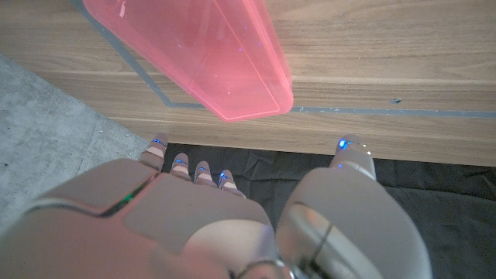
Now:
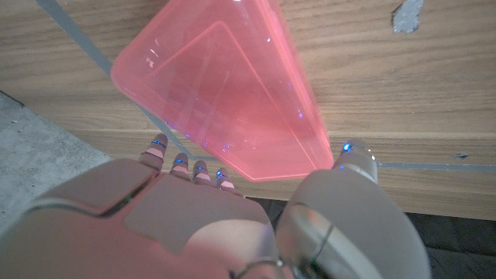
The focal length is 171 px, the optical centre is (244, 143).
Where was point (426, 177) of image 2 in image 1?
[373, 121]
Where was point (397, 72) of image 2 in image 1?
[345, 16]
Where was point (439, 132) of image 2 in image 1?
[379, 78]
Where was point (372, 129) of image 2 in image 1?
[328, 74]
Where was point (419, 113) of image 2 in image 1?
[364, 59]
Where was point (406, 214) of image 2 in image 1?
hidden
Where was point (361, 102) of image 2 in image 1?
[318, 46]
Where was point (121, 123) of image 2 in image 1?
[94, 64]
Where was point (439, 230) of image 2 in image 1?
[383, 171]
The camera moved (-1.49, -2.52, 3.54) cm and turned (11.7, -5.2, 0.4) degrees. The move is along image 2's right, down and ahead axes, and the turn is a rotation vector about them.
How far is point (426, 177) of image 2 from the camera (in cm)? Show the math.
Same point in image 1: (373, 121)
Lens distortion: small
With the camera's turn undone = (373, 121) rotated by (-11.7, 5.2, -0.4) degrees = (398, 155)
Disparity in x = 398 − 426 = -28 px
Pixels from centre = 398 − 244 = 154 px
Depth = (focal length × move right − pixels from centre × move ahead) ÷ disparity = (171 × (-1.49) − 154 × 3.54) ÷ (-28) = (-254.79 − 545.16) ÷ (-28) = -799.95 ÷ (-28) = 28.6 cm
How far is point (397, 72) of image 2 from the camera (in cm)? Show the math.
Same point in image 1: (345, 16)
Lens distortion: small, but non-square pixels can throw off triangulation
Estimated depth ≈ 14.6 cm
